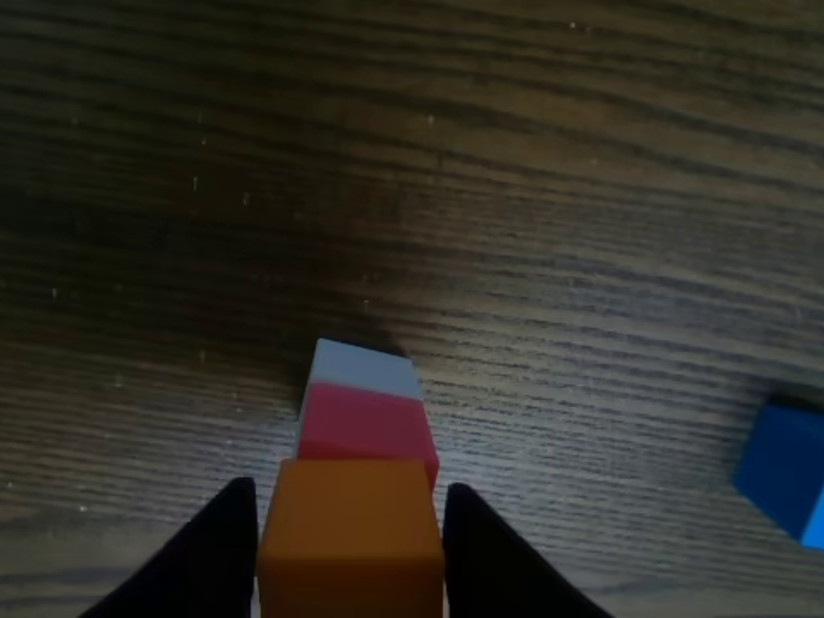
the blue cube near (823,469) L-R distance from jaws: 4.4 inches right
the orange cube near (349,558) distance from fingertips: 0.9 inches
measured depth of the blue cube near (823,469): 5.1 inches
